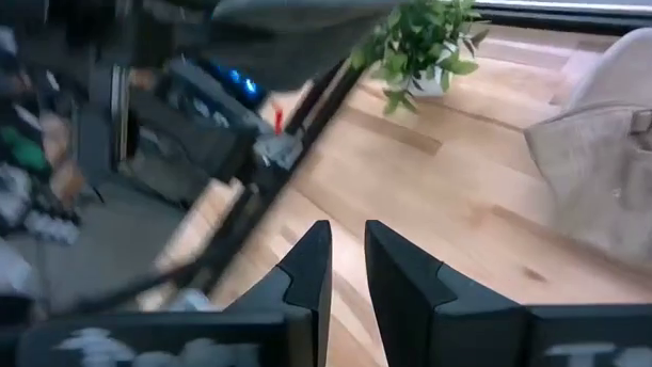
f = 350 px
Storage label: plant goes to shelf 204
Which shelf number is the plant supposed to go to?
The plant should go to shelf 204.

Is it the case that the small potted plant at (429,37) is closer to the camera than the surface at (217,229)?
yes

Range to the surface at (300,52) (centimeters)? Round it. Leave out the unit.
20

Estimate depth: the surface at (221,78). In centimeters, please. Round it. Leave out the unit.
204

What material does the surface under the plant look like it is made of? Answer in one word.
Wood

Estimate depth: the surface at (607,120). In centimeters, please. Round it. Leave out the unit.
32

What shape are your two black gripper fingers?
Angular, tapered wedges

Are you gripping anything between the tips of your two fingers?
No, there is nothing between my fingertips.

